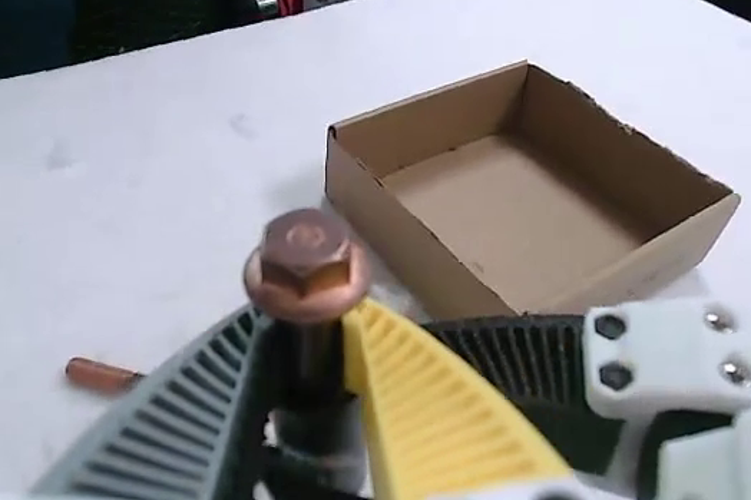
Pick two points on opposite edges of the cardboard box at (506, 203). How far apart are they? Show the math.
True size ≈ 17.0 cm
Endpoints: (372, 246), (670, 152)
Apparent size = sqrt((670 - 372)^2 + (246 - 152)^2) = 312 px
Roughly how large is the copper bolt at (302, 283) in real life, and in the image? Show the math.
True size ≈ 1.9 cm
Endpoints: (282, 320), (338, 220)
Apparent size = sqrt((338 - 282)^2 + (320 - 220)^2) = 115 px
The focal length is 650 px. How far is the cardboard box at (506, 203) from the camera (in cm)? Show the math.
Distance = focal length * true size / apparent size = 650 * 17.0 / 312 = 35.4 cm
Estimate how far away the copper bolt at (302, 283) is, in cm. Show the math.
Distance = focal length * true size / apparent size = 650 * 1.9 / 115 = 10.7 cm
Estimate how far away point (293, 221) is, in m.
0.108
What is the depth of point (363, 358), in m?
0.103
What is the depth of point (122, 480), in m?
0.079
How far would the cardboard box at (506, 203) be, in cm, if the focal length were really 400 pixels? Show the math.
Distance = focal length * true size / apparent size = 400 * 17.0 / 312 = 21.8 cm
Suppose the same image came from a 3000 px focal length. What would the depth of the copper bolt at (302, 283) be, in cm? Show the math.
Distance = focal length * true size / apparent size = 3000 * 1.9 / 115 = 49.6 cm
